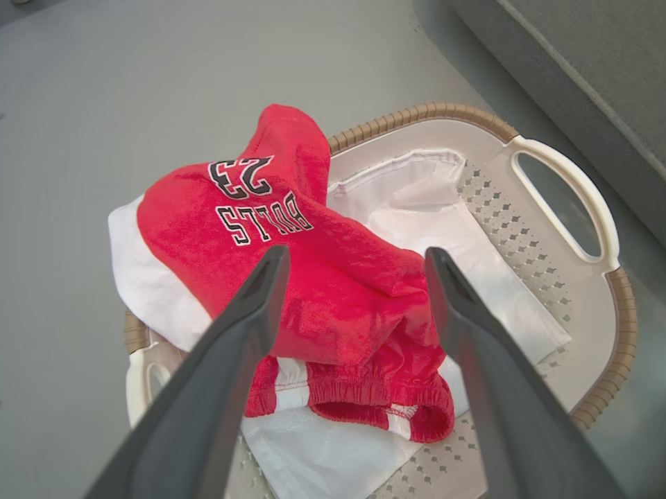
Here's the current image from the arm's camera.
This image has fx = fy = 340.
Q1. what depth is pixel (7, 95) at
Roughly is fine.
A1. Its depth is about 41 cm.

